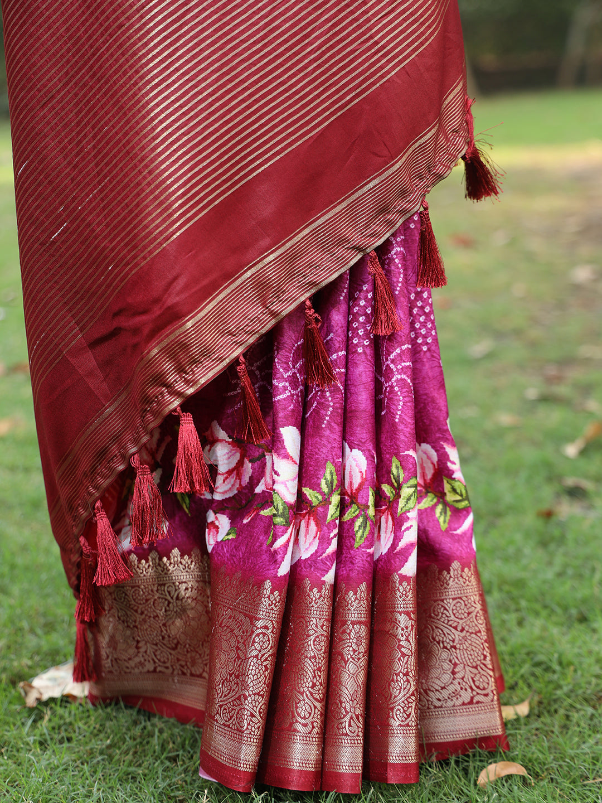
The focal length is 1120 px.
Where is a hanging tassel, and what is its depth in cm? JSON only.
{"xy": [478, 166], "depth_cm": 123.9}
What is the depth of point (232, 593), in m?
1.211
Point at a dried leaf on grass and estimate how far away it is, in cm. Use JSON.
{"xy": [53, 686], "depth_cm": 141.1}
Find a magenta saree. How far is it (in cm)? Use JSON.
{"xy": [315, 565], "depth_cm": 119.2}
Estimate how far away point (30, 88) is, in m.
1.152
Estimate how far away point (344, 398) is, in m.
1.206
